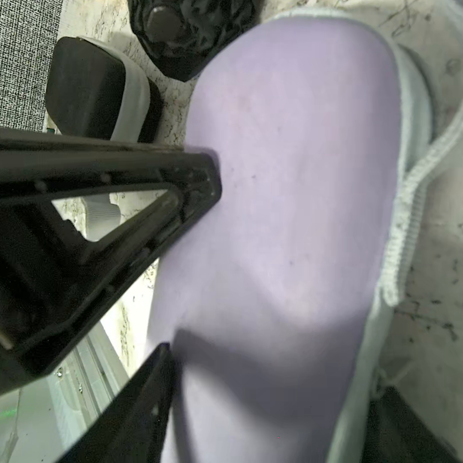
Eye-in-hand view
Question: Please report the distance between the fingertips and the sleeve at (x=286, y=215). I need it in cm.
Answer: 5.0 cm from the fingertips.

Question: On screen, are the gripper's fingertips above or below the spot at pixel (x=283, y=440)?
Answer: In the shot, the gripper's fingertips are above the spot at pixel (x=283, y=440).

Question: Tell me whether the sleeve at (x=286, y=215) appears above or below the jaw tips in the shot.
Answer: The sleeve at (x=286, y=215) appears above the jaw tips in the shot.

